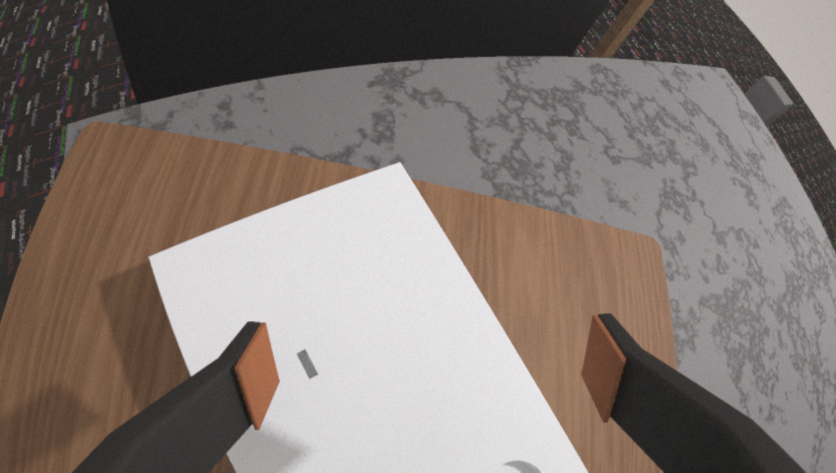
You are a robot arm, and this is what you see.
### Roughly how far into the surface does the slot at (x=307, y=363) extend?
~0.7 centimeters

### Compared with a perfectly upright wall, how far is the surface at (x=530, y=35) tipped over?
~0°

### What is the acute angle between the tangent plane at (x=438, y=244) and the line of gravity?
~90°

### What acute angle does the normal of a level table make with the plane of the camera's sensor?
~60°

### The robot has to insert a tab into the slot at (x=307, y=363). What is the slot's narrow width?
~0.5 centimeters

